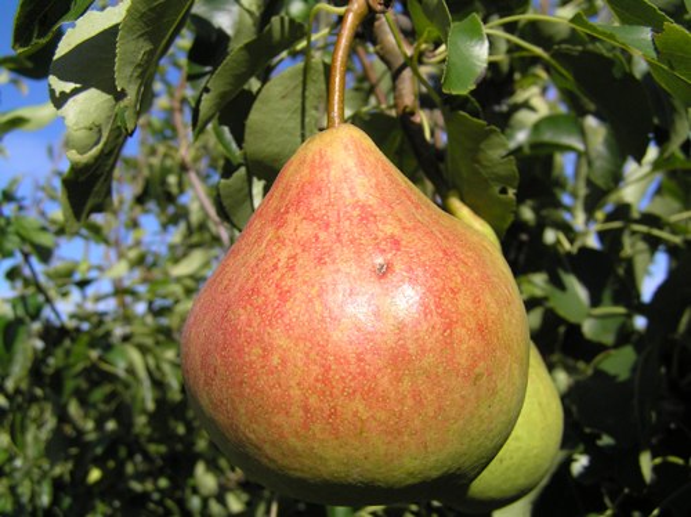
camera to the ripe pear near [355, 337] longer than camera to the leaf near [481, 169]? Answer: no
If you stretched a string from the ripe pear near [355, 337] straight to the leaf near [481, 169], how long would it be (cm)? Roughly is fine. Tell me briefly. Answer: The ripe pear near [355, 337] and the leaf near [481, 169] sit about 8 centimetres from each other.
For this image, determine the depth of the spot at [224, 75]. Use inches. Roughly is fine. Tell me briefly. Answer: The spot at [224, 75] has a depth from the camera of 9 inches.
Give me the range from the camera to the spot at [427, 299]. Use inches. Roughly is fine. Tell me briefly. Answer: The distance from the camera to the spot at [427, 299] is 7 inches.
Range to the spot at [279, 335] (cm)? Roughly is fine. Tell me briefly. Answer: The estimated depth of the spot at [279, 335] from the camera is 18 centimetres.
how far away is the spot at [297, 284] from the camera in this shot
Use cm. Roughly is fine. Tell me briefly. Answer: The spot at [297, 284] sits 19 centimetres from the camera.
